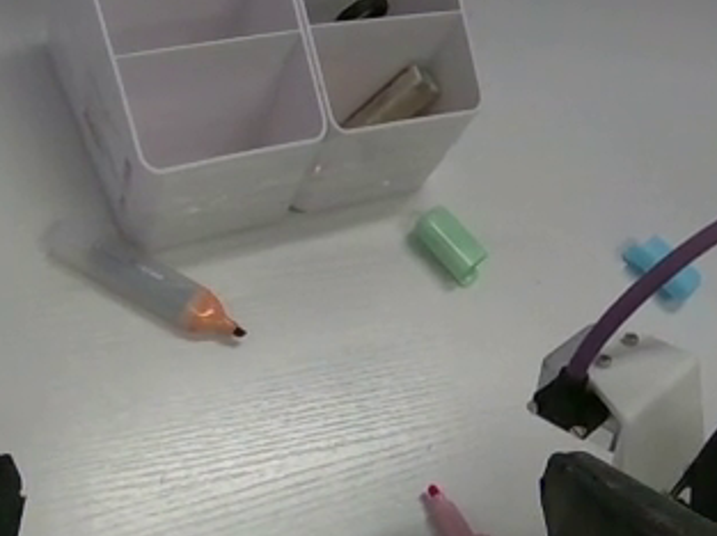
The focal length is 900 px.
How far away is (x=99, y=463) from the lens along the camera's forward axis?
0.387 metres

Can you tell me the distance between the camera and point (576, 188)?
22.62 inches

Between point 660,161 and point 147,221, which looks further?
point 660,161

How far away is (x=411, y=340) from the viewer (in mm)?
476

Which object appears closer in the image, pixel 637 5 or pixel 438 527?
pixel 438 527

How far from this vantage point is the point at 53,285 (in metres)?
0.424

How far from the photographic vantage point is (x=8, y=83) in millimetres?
475

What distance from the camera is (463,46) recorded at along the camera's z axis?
0.486 metres

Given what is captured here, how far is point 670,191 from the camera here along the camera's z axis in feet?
1.975

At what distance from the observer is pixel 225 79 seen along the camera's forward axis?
437 millimetres

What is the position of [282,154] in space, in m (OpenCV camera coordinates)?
(-0.036, -0.052, 0.428)

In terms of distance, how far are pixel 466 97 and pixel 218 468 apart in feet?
0.768

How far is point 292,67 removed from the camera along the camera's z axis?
445 mm

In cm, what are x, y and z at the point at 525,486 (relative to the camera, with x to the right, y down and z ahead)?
(8.5, 11.2, 45.3)

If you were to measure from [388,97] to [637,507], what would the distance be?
1.338 ft

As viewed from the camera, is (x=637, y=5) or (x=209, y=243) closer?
(x=209, y=243)

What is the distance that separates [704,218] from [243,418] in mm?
346

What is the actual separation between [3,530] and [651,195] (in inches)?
20.66

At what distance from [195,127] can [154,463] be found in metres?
0.170

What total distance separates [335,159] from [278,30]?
67 mm

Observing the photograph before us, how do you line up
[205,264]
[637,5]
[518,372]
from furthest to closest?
[637,5] > [518,372] > [205,264]

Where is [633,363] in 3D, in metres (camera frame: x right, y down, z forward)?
(0.095, 0.033, 0.312)

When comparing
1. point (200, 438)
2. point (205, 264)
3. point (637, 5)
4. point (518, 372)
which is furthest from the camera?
point (637, 5)
